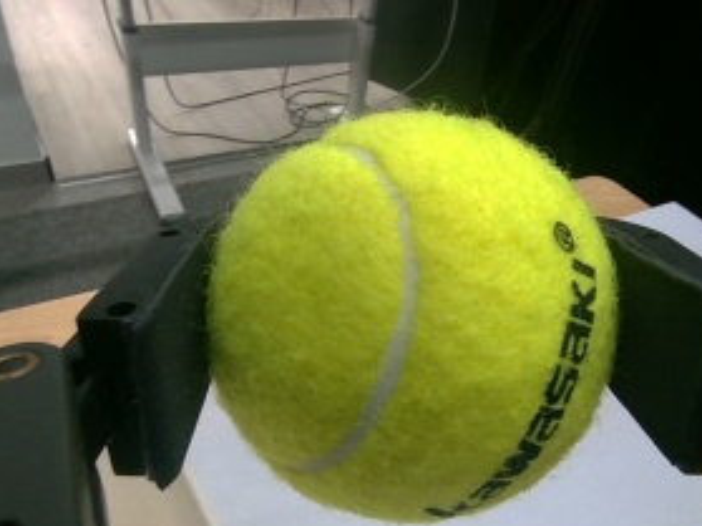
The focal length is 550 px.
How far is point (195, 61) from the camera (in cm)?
160.3
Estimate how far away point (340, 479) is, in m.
0.069
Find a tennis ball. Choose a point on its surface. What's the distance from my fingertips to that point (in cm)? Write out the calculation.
Where the fingertips would meet: at (390, 278), depth ≈ 10.8 cm
Tennis ball: at (413, 275), depth ≈ 5.9 cm
Ahead = object depth - fingertip depth = 5.9 - 10.8 = -4.9 cm
Right of the fingertips ≈ 0.0 cm
Down from the fingertips ≈ 0.2 cm
Straight-line distance = √(ahead² + right² + down²) = √((-4.9)² + 0.0² + 0.2²) = 4.9 cm
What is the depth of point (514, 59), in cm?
162.0
